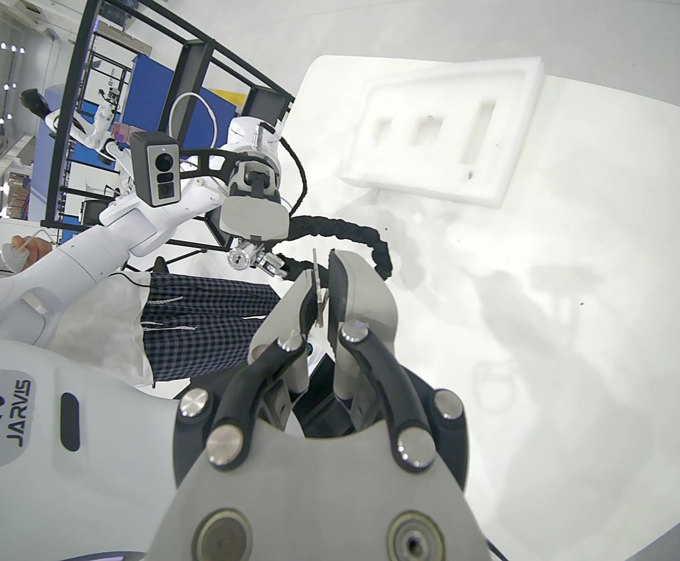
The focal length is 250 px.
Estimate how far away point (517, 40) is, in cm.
91.6
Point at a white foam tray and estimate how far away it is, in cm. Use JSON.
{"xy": [442, 131], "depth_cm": 40.1}
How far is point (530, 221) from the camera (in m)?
0.341
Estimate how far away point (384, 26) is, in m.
1.296
